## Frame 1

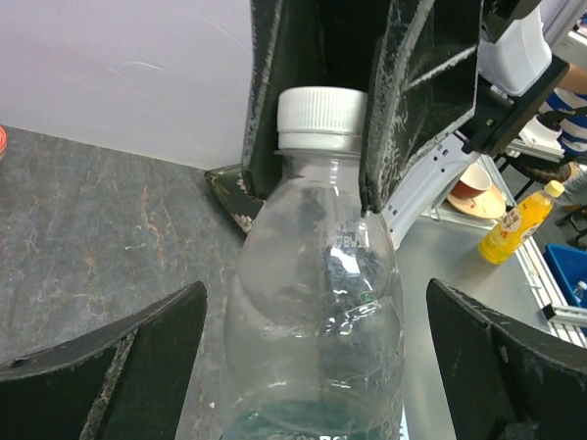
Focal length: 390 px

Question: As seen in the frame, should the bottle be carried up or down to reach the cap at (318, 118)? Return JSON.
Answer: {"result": "up"}

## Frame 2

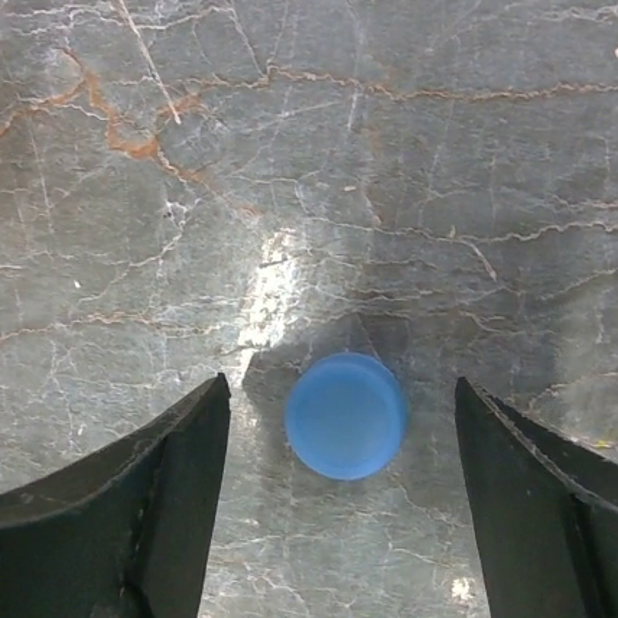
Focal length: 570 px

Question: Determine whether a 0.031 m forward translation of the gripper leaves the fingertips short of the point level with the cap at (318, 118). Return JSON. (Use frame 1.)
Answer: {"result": false}

